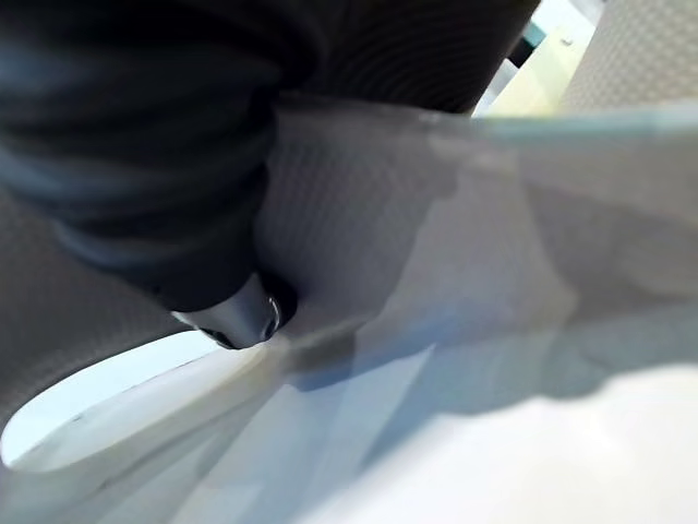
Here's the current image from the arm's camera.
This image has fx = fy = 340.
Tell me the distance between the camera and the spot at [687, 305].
7.5cm
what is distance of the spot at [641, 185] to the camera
6.7cm
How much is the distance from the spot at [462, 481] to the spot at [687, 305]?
6.3cm
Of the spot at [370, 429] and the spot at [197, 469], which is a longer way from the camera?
The spot at [197, 469]
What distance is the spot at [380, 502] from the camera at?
7.1cm
